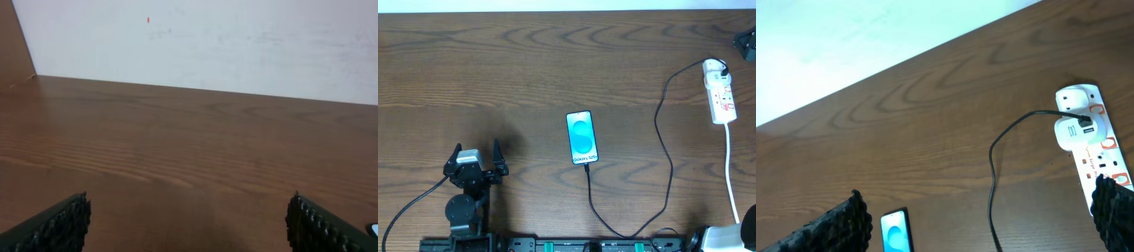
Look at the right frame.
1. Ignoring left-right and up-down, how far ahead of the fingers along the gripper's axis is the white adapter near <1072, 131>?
~22.6 centimetres.
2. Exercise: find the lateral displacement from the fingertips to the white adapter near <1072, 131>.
Right: 14.4 centimetres.
